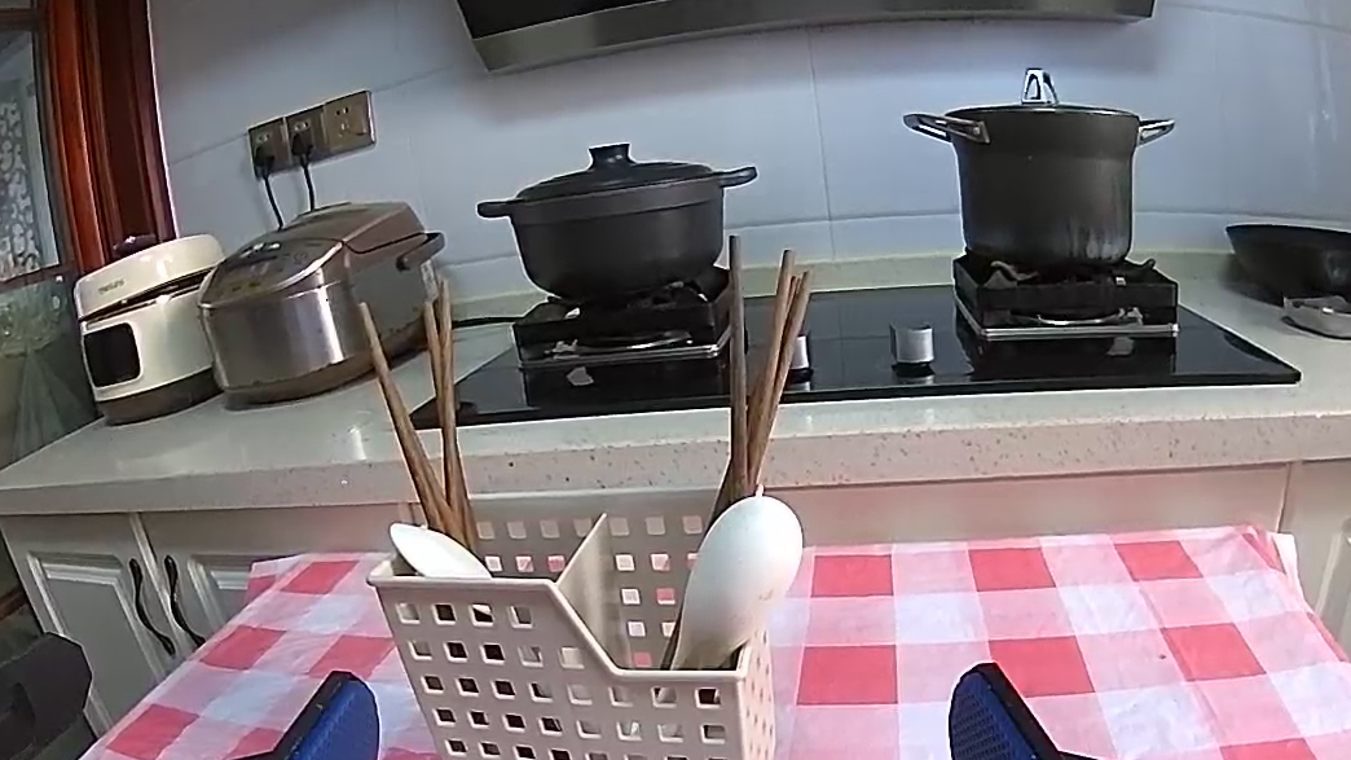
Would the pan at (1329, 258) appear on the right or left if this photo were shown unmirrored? right
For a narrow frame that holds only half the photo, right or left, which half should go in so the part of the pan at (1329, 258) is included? right
